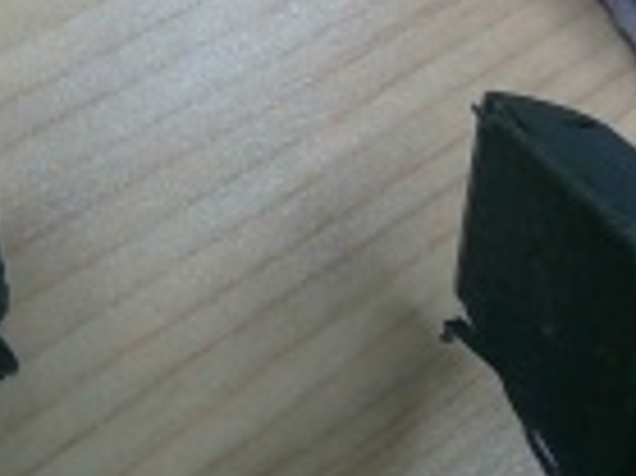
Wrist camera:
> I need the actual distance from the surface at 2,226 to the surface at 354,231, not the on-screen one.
Roughly 4.1 cm in a straight line.
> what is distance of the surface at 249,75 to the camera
The surface at 249,75 sits about 12.3 cm away.
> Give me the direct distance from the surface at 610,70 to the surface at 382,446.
I'd say 6.1 cm.
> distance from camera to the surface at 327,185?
Its depth is about 12.0 cm.
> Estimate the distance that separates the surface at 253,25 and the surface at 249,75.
Roughly 0.8 cm in a straight line.
